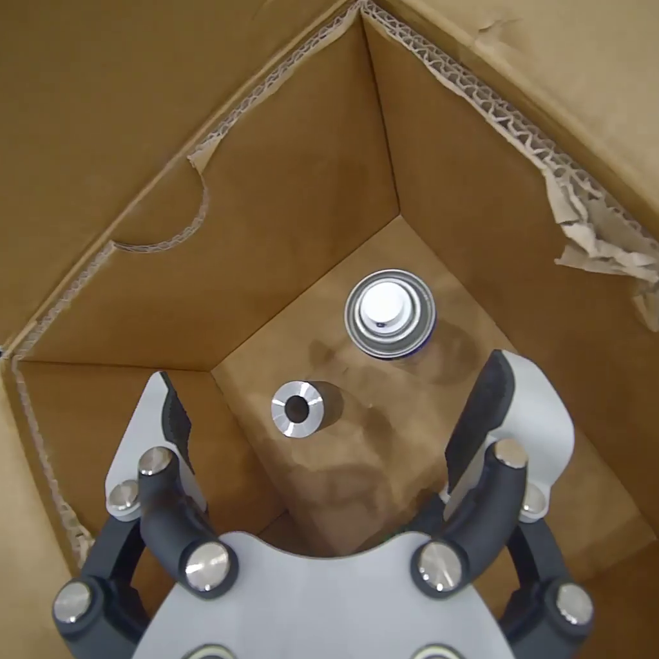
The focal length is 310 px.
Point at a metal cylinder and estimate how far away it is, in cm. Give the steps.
Position in the image: (304, 407)
Opposite edges: (306, 381), (306, 436)
Apparent size = 436 - 381 = 55 px
Physical size ~ 3.6 cm
Distance from the camera = focal length * physical size / apparent size = 310 * 3.6 / 55 = 20.3 cm
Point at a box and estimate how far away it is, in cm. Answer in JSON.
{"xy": [364, 152], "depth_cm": 17.3}
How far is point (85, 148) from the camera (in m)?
0.10
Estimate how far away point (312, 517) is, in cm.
25.0
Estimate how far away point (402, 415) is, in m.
0.24
